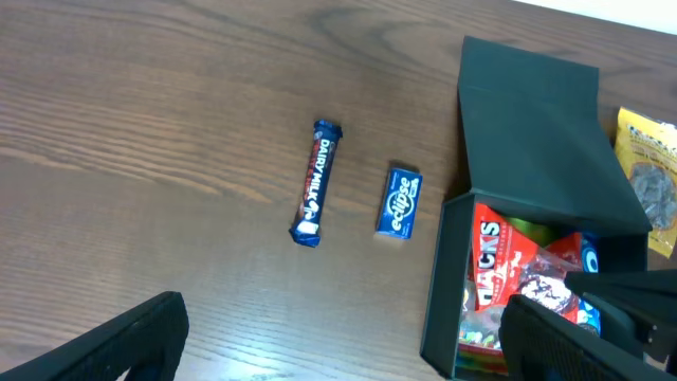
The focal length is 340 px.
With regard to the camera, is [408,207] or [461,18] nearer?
[408,207]

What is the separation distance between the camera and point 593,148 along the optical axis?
0.42 meters

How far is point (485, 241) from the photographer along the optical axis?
1.183 ft

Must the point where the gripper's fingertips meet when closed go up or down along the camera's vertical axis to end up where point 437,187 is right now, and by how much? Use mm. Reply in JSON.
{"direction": "up", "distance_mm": 37}

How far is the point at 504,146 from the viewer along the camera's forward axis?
1.296 ft

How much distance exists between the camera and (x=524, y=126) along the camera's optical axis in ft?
1.40

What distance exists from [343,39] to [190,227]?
0.30 metres

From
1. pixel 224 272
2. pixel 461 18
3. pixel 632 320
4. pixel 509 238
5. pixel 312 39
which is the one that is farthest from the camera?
pixel 461 18

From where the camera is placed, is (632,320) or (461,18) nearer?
(632,320)

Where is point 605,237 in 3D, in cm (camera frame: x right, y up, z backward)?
(31.1, -5.5, -40.0)

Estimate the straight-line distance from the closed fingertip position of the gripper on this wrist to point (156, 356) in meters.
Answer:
0.05

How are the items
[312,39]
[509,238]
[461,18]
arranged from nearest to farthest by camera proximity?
[509,238] → [312,39] → [461,18]

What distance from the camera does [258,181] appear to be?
0.41 m

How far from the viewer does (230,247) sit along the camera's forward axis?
15.42 inches

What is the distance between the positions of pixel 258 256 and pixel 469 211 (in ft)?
0.77

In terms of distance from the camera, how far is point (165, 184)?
0.40 m

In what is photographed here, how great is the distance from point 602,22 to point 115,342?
2.206 ft

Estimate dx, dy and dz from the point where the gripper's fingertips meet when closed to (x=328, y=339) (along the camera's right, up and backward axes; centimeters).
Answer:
(-1.3, -13.2, -28.9)

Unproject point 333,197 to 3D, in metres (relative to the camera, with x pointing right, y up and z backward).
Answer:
(-0.009, -0.008, -0.414)

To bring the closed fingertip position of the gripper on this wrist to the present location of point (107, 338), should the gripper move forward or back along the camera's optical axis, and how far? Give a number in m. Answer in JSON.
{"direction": "back", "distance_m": 0.028}

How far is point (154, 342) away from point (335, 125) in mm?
370

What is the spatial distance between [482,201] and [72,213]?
45.3 centimetres

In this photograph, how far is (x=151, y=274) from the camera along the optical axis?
0.38 metres

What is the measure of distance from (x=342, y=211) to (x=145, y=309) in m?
0.33

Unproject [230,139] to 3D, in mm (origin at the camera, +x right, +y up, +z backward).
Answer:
(-134, 62, -415)

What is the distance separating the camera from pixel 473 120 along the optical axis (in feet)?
1.36
